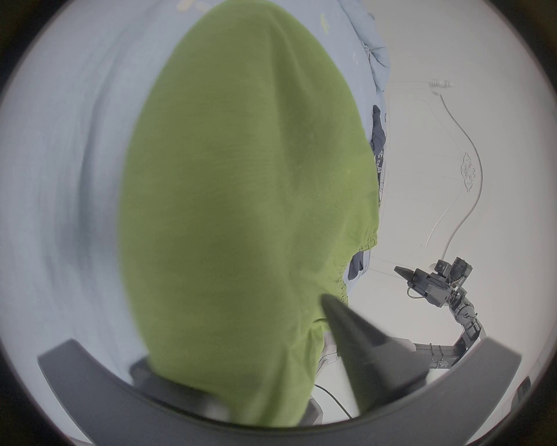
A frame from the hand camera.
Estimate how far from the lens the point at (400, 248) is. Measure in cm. ~69.0 centimeters.
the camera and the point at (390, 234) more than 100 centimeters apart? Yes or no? No.
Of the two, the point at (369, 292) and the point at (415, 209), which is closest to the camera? The point at (415, 209).
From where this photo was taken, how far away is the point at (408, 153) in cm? ~66.8 centimeters.
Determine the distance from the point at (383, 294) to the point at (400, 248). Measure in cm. ~28.9 centimeters.
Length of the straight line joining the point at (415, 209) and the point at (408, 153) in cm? ~34.4 centimeters.
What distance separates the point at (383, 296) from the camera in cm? ~71.6 centimeters.
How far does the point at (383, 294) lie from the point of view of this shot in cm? ~71.9 centimeters.
